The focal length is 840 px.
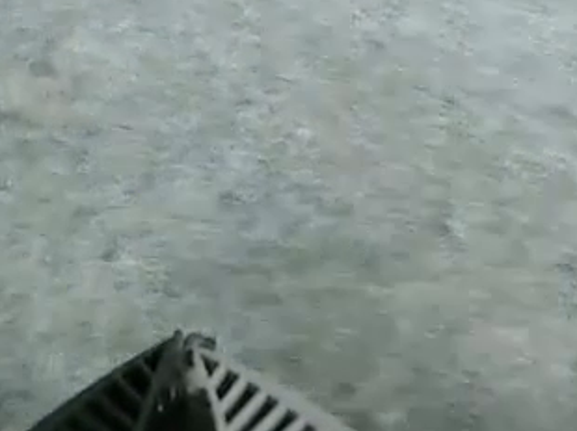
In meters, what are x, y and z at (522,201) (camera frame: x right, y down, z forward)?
(0.072, -0.004, 0.267)

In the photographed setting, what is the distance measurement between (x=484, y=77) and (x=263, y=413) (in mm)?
218

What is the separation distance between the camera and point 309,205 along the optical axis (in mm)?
258

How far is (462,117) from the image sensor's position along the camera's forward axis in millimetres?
289

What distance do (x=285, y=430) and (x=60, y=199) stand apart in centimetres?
16.1

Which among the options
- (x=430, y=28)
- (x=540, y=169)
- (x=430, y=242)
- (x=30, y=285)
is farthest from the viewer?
(x=430, y=28)

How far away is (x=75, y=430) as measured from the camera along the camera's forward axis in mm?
107

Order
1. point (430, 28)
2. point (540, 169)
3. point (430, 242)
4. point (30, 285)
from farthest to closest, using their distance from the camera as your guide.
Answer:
point (430, 28) > point (540, 169) > point (430, 242) > point (30, 285)

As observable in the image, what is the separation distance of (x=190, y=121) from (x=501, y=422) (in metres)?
0.134

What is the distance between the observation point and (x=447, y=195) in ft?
0.872

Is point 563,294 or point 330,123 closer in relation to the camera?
point 563,294

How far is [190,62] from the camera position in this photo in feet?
0.966

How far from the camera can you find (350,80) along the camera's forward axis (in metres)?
0.296

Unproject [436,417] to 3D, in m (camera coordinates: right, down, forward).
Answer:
(0.038, 0.052, 0.217)

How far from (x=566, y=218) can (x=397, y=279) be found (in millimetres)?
60

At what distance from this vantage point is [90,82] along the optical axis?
283 mm

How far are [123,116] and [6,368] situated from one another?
98mm

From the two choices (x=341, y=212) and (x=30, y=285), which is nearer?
(x=30, y=285)

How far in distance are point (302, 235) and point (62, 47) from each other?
0.377 feet

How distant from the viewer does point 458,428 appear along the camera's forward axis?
216mm

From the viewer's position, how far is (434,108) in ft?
0.953

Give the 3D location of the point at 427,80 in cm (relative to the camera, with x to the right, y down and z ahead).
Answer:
(4.8, -4.7, 29.9)

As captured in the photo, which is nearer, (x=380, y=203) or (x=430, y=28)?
(x=380, y=203)
